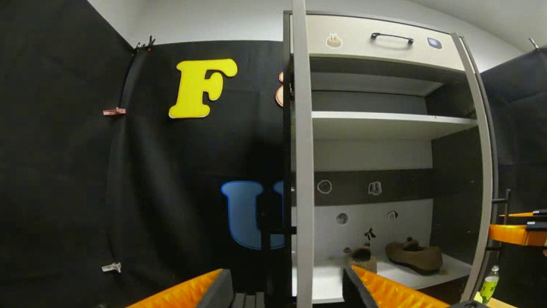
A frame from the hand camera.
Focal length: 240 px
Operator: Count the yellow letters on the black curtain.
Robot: There is one yellow letter on the black curtain.
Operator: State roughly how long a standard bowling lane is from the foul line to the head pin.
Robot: It is about 60 feet, or roughly 18 meters, long.
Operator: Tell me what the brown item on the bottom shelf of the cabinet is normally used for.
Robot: Wearing on the foot
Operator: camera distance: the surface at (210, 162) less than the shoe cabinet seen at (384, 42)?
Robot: no
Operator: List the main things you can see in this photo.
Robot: I can see a cabinet with shelves, brown shoes, a black curtain with colorful letters, some clips and orange gripper fingers.
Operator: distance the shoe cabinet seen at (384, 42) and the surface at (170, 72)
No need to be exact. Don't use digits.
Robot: eighty-nine centimetres
